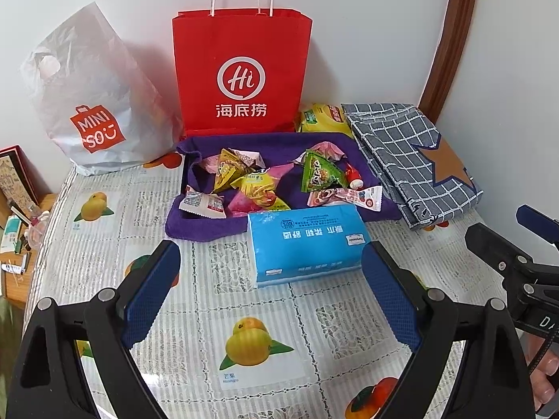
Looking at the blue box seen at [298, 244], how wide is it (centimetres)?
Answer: 8.9 cm.
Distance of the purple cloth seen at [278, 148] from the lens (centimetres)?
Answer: 50.1 cm.
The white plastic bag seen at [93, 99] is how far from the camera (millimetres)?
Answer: 307 mm.
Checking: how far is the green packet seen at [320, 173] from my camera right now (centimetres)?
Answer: 39.5 cm.
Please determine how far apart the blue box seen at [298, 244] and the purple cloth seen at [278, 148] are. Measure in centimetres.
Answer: 25.7 cm.
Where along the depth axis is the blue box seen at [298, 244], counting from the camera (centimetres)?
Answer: 28.5 cm.
